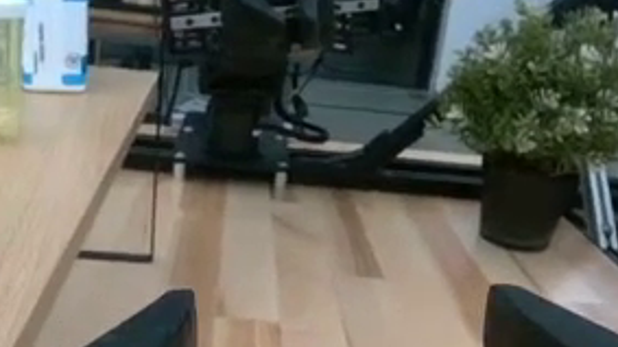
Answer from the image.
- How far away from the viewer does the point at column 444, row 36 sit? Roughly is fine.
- Approximately 3829 millimetres
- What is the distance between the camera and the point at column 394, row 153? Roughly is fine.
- Approximately 781 millimetres
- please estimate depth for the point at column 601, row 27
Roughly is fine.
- Approximately 638 millimetres
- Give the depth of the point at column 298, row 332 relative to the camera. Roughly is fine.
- Approximately 472 millimetres
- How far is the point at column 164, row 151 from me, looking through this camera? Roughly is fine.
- Approximately 756 millimetres
